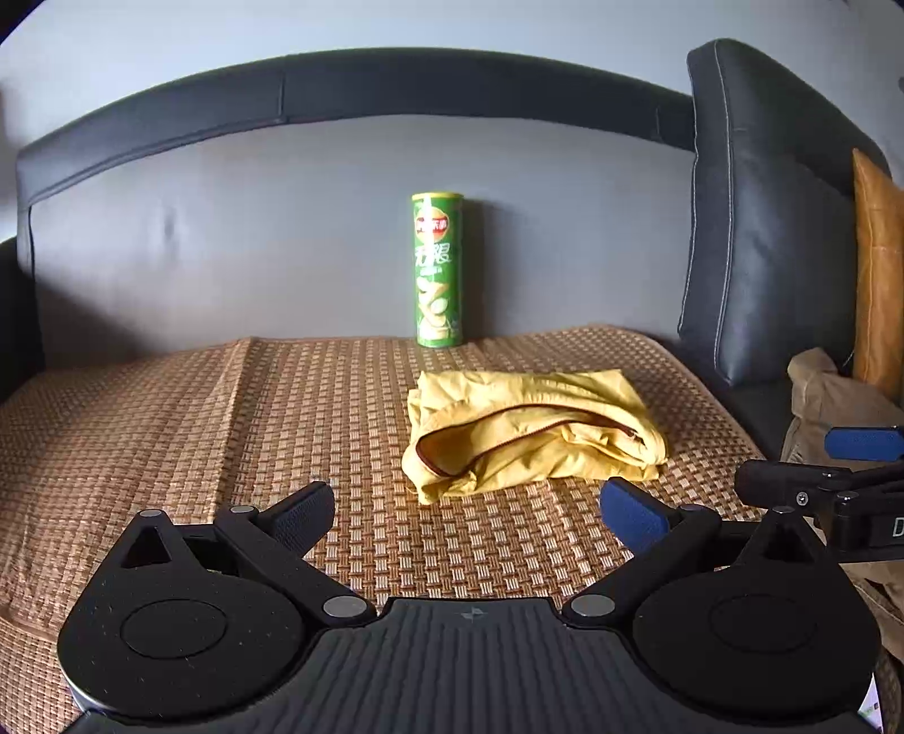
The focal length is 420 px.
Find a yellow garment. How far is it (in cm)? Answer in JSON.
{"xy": [531, 435], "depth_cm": 37.4}
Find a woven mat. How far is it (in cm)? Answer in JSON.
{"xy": [198, 418], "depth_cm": 42.0}
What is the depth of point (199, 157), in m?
0.421
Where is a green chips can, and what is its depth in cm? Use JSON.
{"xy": [438, 271], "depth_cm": 52.4}
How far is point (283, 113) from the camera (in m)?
0.428
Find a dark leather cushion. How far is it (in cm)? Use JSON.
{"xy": [757, 225], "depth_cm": 45.9}
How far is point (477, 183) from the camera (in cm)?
52.3
